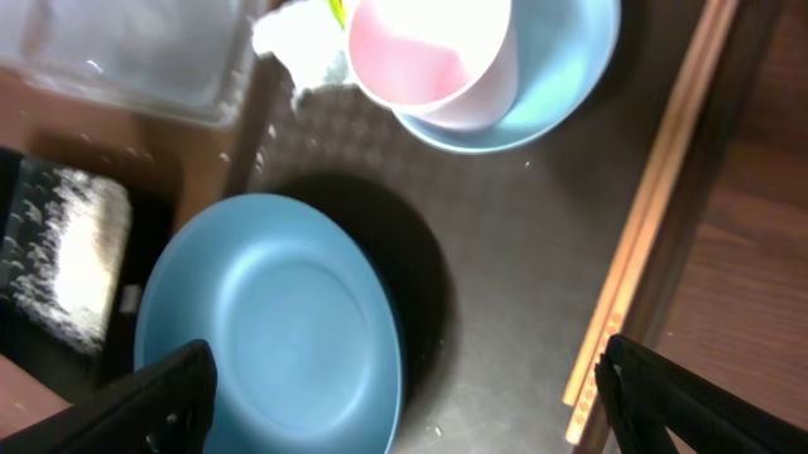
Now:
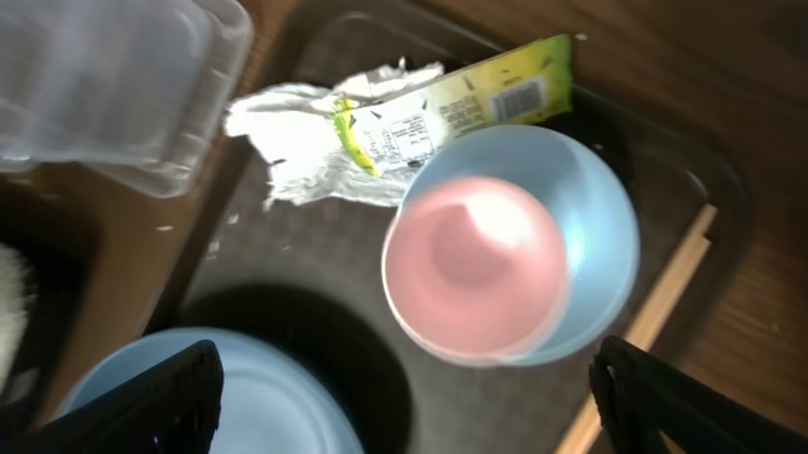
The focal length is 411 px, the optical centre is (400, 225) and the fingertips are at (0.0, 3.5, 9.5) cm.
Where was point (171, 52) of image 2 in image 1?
[215, 9]
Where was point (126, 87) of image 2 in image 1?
[189, 44]
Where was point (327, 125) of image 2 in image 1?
[325, 7]
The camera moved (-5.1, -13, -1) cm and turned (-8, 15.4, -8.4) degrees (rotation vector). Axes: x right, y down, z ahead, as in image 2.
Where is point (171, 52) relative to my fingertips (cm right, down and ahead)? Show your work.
Match in image 1: (215, 9)
Lens distortion: small
With the camera's turn undone = (215, 9) rotated by (8, -15.4, 8.4) degrees = (81, -164)
Shift in y = -164 - 52 = -216 px
Pixels from centre = -164 - 225 = -389 px
Depth = (focal length * move down - pixels from centre * move ahead) / shift = (411 * (-13) - (-389) * (-1)) / (-216) = (-5343 - 389) / (-216) = -5732 / (-216) = 26.5 cm
Right of the camera: about -15.0 cm
Down from the camera: about -11.3 cm
From the fingertips = (right, down, depth) - fingertips = (-15.0, -11.3, 26.5) - (0.0, 3.5, 9.5) = (-15.0, -14.8, 17.0) cm
Between the fingers? no
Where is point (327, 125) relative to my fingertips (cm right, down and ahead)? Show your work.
Match in image 1: (325, 7)
Lens distortion: small
With the camera's turn undone = (325, 7) rotated by (8, -15.4, 8.4) degrees = (233, -116)
Shift in y = -116 - 125 = -241 px
Pixels from centre = -116 - 225 = -341 px
Depth = (focal length * move down - pixels from centre * move ahead) / shift = (411 * (-13) - (-341) * (-1)) / (-241) = (-5343 - 341) / (-241) = -5684 / (-241) = 23.6 cm
Right of the camera = (x - centre x) * depth / focal length = (327 - 400) * 23.6 / 411 = -4.2 cm
Down from the camera = (y - centre y) * depth / focal length = (125 - 225) * 23.6 / 411 = -5.7 cm
From the fingertips = (right, down, depth) - fingertips = (-4.2, -5.7, 23.6) - (0.0, 3.5, 9.5) = (-4.2, -9.2, 14.1) cm
Between the fingers? no
